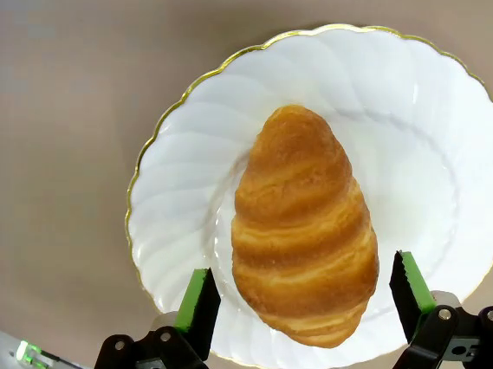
In this photo, of the bread and the round white plate, the one closer to the camera is the bread.
In reality, the bread is 2.4 inches wide.
